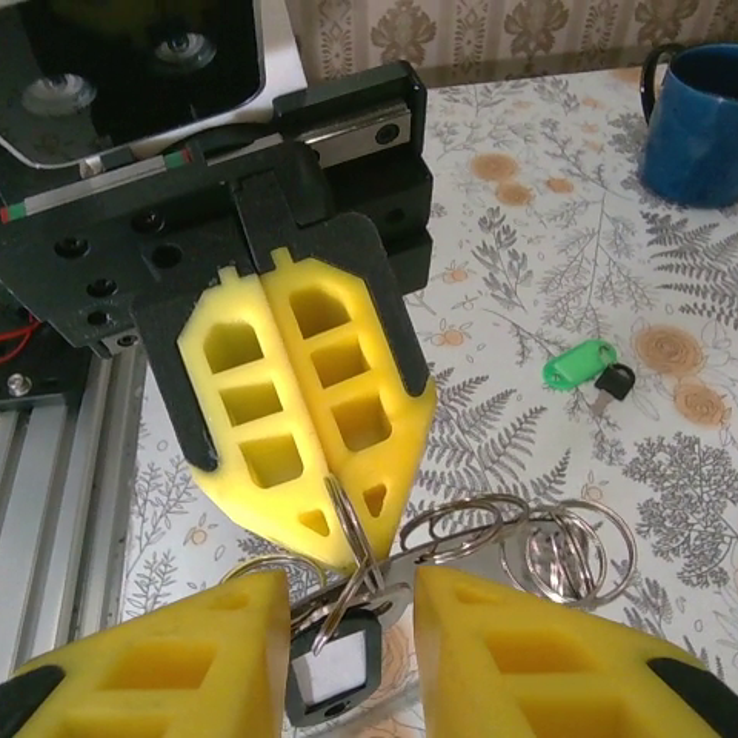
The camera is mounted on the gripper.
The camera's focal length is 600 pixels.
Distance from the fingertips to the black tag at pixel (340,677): 1.4 inches.
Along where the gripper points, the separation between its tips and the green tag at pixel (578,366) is 9.8 inches.
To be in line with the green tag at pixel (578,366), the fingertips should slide 5.5 inches right.
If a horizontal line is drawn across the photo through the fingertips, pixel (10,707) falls below it.
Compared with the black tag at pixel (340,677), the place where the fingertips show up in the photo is higher.
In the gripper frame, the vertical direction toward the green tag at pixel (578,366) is down.
